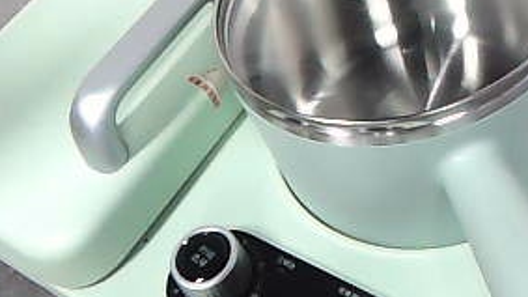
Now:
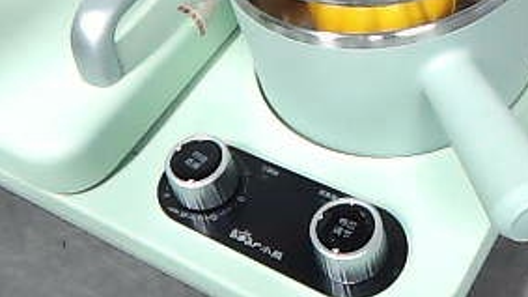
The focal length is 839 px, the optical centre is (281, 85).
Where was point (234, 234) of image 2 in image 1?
out of view
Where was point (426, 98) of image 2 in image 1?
[447, 198]
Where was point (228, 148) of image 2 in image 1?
[239, 239]
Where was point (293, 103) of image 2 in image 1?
[308, 190]
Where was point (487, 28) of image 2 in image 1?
[518, 115]
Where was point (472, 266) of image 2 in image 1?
out of view
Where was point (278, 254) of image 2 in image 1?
out of view
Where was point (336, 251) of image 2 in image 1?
out of view
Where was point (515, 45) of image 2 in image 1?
out of view
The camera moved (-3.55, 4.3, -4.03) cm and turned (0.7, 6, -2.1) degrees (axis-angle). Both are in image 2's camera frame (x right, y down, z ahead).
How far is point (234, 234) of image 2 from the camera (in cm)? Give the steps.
Match in image 1: out of view, so can't triangulate
Depth ≈ 40.2 cm
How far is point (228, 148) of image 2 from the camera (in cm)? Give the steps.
Match in image 1: (239, 239)
Lens distortion: small
Without the rotation = (239, 239) rotated by (-0.7, -6, 2.1) degrees = (144, 248)
Disparity in y = 248 − 148 = 100 px
Pixels from centre = 248 − 85 = 163 px
Depth = (focal length × move down − pixels from centre × move ahead) / disparity = (839 × 4.3 − 163 × (-4.03)) / 100 = (3607.7 − (-656.89)) / 100 = 4264.59 / 100 = 42.6 cm
